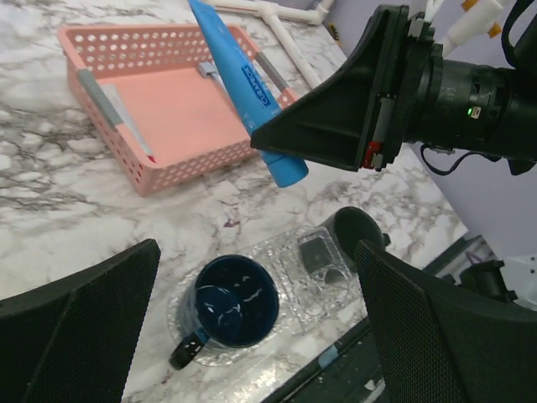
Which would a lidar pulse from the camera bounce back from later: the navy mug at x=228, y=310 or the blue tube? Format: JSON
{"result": "the navy mug"}
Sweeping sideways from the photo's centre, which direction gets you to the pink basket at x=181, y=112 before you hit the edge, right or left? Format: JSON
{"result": "left"}
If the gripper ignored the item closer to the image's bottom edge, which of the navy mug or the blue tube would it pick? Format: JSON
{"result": "the blue tube"}
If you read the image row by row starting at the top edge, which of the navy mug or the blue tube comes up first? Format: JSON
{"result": "the blue tube"}
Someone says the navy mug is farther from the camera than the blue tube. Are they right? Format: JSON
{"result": "yes"}
